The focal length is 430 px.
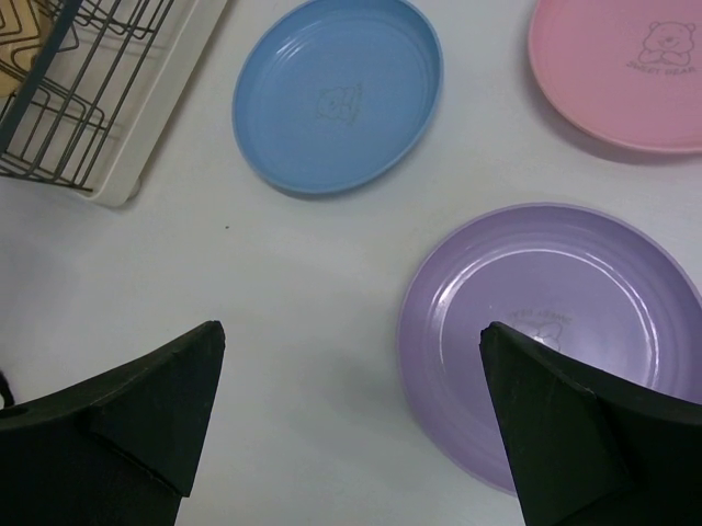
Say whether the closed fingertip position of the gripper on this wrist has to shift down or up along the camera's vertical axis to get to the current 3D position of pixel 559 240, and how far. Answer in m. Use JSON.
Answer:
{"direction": "up", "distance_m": 0.042}

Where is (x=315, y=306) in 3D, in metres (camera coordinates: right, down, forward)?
(-0.037, 0.032, 0.369)

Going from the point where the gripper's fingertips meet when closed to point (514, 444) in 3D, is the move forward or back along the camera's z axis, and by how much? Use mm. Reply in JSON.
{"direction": "back", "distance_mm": 30}

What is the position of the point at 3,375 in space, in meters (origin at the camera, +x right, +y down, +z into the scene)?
(-0.386, 0.116, 0.464)

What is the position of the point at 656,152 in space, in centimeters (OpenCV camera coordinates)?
(20.7, -8.0, 29.6)

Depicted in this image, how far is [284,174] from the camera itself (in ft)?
1.29

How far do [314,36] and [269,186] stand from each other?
158mm

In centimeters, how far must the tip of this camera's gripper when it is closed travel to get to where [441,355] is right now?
19.4

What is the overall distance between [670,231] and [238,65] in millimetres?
423

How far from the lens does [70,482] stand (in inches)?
2.73

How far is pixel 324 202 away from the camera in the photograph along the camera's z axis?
38.7cm

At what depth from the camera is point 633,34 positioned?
0.33 metres

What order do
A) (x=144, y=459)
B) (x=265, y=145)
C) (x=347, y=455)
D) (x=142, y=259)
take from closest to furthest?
1. (x=144, y=459)
2. (x=347, y=455)
3. (x=265, y=145)
4. (x=142, y=259)

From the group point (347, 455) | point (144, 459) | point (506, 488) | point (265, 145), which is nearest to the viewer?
point (144, 459)

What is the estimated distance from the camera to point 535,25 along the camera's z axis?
0.34 meters

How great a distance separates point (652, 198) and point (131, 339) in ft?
1.53

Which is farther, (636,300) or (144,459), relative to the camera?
(636,300)

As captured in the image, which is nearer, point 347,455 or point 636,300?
point 636,300

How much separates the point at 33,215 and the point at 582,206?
1.901 feet

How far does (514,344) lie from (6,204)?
629 millimetres

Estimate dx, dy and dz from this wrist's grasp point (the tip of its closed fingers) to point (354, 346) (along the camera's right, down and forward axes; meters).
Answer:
(-0.001, 0.042, 0.202)

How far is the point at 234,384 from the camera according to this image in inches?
14.84

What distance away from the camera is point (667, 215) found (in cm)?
30.3

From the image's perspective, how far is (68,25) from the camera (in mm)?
334

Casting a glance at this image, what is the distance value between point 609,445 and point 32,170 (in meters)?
0.47

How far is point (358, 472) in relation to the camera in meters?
0.33

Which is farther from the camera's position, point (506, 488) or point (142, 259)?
point (142, 259)
